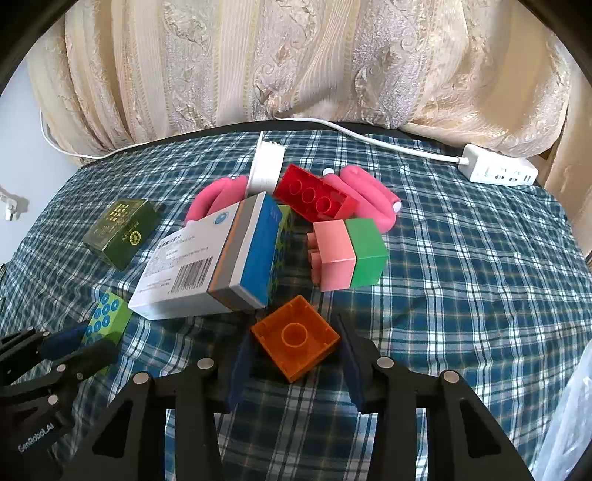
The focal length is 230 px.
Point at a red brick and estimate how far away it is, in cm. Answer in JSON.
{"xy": [315, 196], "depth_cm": 16.4}
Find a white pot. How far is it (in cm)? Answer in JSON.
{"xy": [265, 167], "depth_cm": 16.4}
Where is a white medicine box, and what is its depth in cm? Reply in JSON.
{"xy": [207, 266], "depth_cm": 10.0}
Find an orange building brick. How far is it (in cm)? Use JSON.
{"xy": [296, 339], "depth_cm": 10.9}
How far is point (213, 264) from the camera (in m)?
0.10
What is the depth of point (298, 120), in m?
0.33
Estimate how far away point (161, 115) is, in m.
0.33
